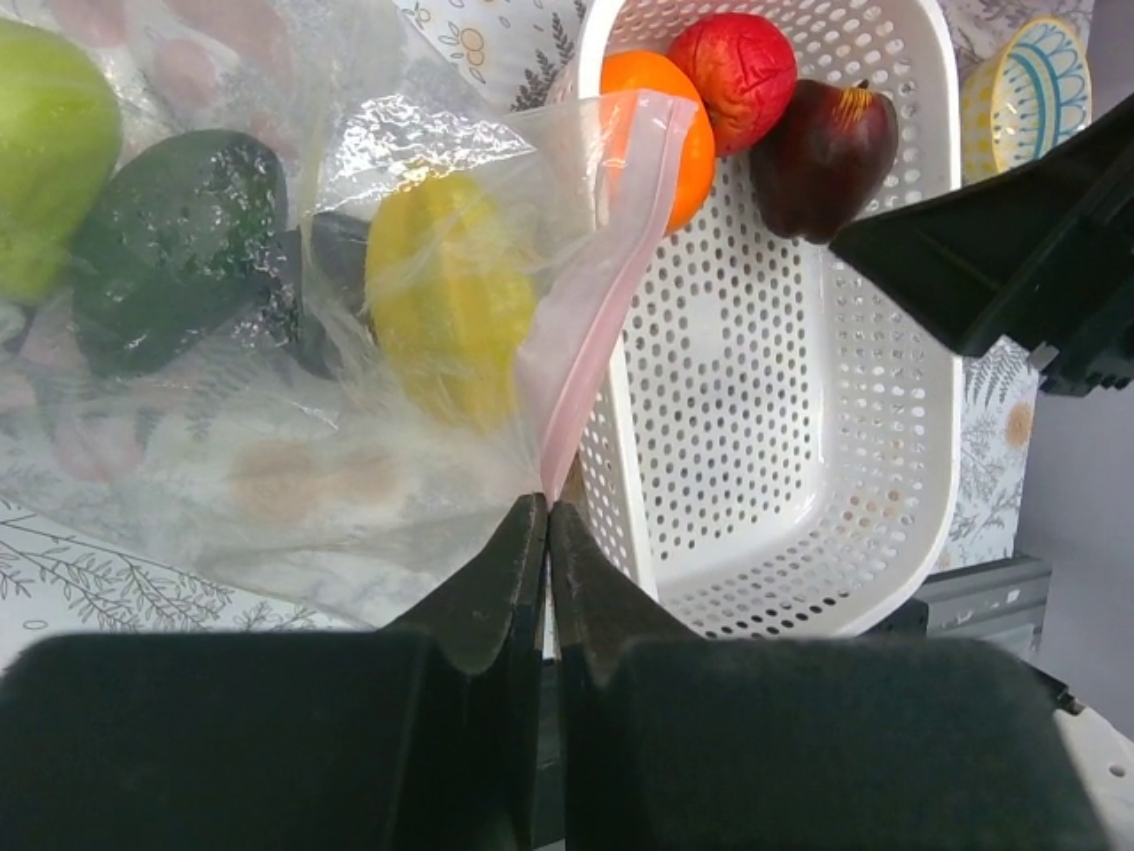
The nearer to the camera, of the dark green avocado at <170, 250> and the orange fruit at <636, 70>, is the dark green avocado.
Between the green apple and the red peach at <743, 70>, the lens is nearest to the green apple.
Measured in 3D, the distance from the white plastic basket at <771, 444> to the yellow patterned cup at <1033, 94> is 0.323 metres.
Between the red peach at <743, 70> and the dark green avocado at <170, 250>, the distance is 0.262 metres.
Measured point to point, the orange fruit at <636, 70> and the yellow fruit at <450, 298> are 0.155 metres apart.
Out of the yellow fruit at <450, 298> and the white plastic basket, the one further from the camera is the white plastic basket.
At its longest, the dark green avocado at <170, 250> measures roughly 0.094 metres.
